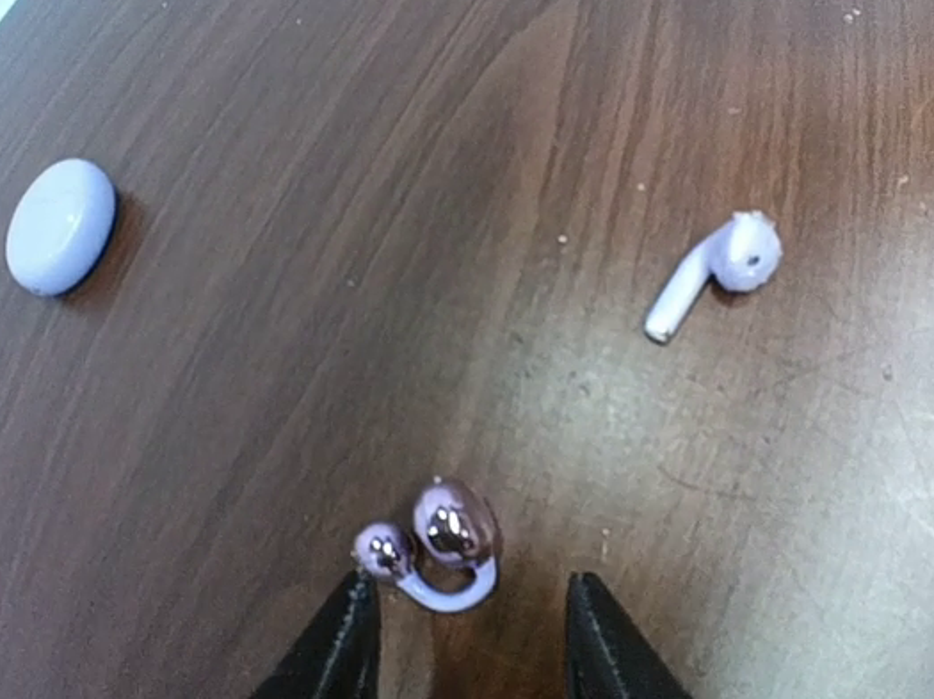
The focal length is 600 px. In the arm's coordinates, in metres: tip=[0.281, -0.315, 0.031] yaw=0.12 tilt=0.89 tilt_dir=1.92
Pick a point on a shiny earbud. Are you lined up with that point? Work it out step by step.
Shiny earbud: at (436, 541)
Going straight down, the gripper lands at: (497, 594)
Error right in the picture ≈ -0.009 m
Error up in the picture ≈ 0.011 m
Picture right, in the arm's axes = (cos(yaw), sin(yaw)) = (cos(0.12), sin(0.12)) = (0.993, 0.120)
Picture up, in the arm's axes = (-sin(yaw), cos(yaw)) = (-0.120, 0.993)
Move = error right × picture right + error up × picture up = -0.009 × (0.993, 0.120) + 0.011 × (-0.120, 0.993) = (-0.010, 0.010) m
Target = tip + move = (0.281, -0.315) + (-0.010, 0.010) = (0.271, -0.305) m
Distance to move = √((-0.010)² + 0.010²) = 0.014 m
Lined up (within 0.02 m)? 0.014 < 0.02, so yes
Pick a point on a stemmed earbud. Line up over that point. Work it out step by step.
Stemmed earbud: at (737, 255)
Going straight down, the gripper lands at: (497, 594)
Error right in the picture ≈ 0.053 m
Error up in the picture ≈ 0.062 m
Picture right, in the arm's axes = (cos(yaw), sin(yaw)) = (cos(0.12), sin(0.12)) = (0.993, 0.120)
Picture up, in the arm's axes = (-sin(yaw), cos(yaw)) = (-0.120, 0.993)
Move = error right × picture right + error up × picture up = 0.053 × (0.993, 0.120) + 0.062 × (-0.120, 0.993) = (0.045, 0.068) m
Target = tip + move = (0.281, -0.315) + (0.045, 0.068) = (0.326, -0.247) m
Distance to move = √(0.045² + 0.068²) = 0.082 m
Lined up to begin with (within 0.02 m)? 0.082 ≥ 0.02, so no
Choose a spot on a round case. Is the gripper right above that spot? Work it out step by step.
Round case: at (61, 223)
Going straight down, the gripper lands at: (497, 594)
Error right in the picture ≈ -0.137 m
Error up in the picture ≈ 0.097 m
Picture right, in the arm's axes = (cos(yaw), sin(yaw)) = (cos(0.12), sin(0.12)) = (0.993, 0.120)
Picture up, in the arm's axes = (-sin(yaw), cos(yaw)) = (-0.120, 0.993)
Move = error right × picture right + error up × picture up = -0.137 × (0.993, 0.120) + 0.097 × (-0.120, 0.993) = (-0.148, 0.080) m
Target = tip + move = (0.281, -0.315) + (-0.148, 0.080) = (0.133, -0.235) m
Distance to move = √((-0.148)² + 0.080²) = 0.168 m
Lined up (within 0.02 m)? 0.168 ≥ 0.02, so no
